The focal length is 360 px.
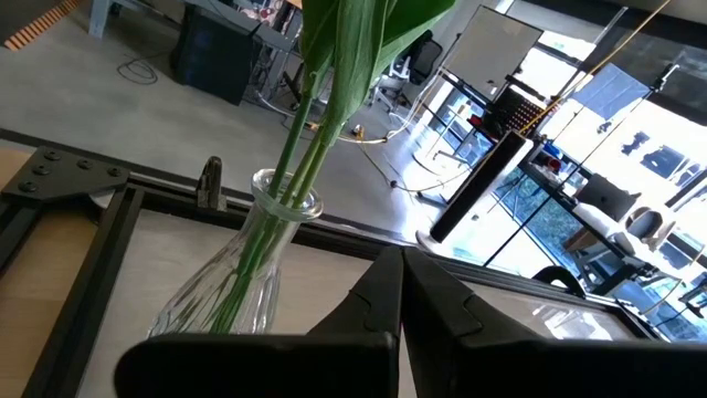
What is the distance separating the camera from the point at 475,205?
2.333m

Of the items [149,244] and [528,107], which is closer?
[149,244]

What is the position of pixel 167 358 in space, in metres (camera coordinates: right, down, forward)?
(-0.019, 0.016, 0.036)

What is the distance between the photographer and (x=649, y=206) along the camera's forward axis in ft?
8.411

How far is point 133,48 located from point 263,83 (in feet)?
2.992

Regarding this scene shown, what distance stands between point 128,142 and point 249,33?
3.741 ft

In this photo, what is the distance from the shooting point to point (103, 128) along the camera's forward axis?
1.646 m

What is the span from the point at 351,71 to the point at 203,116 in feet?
7.748

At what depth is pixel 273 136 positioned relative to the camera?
2.519 m

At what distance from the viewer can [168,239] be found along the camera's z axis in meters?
0.276

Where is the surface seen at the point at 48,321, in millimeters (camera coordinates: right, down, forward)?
(-172, 66, 197)

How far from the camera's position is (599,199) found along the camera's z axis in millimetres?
2195

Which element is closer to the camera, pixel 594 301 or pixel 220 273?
pixel 220 273

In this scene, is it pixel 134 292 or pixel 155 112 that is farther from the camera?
pixel 155 112

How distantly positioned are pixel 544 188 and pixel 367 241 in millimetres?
2089

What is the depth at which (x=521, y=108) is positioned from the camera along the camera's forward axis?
2302 millimetres

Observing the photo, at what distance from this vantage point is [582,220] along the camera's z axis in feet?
6.237

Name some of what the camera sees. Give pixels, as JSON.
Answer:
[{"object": "narrow-necked clear vase", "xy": [239, 299]}]
